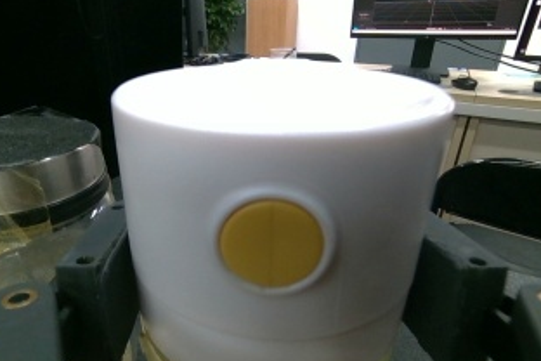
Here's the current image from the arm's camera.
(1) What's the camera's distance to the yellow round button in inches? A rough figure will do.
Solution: 2
